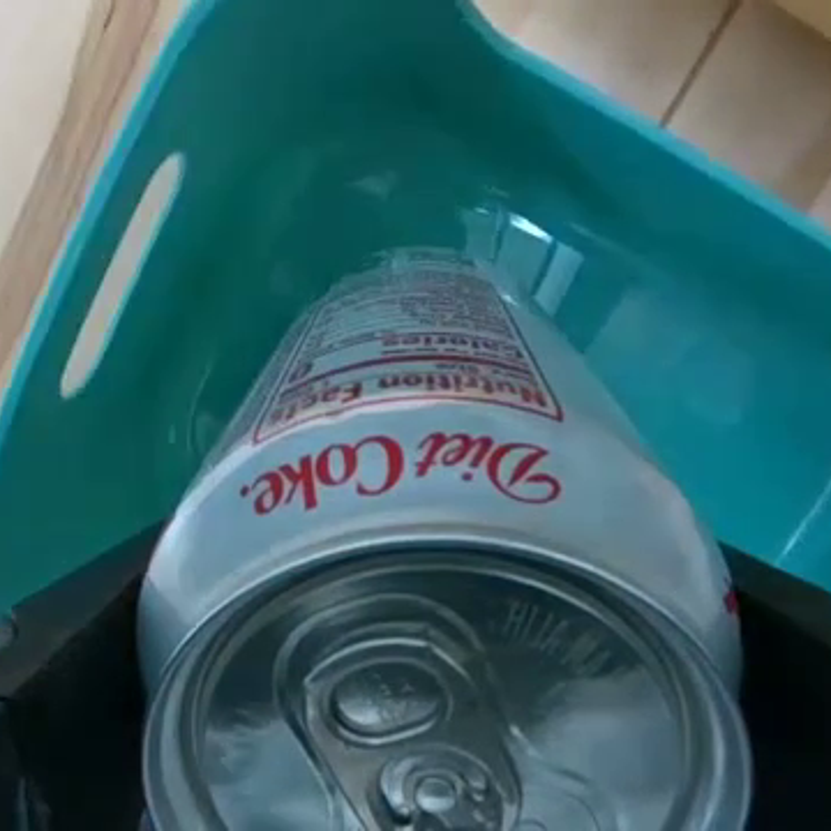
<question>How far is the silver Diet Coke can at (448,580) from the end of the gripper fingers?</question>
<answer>About 0.046 meters.</answer>
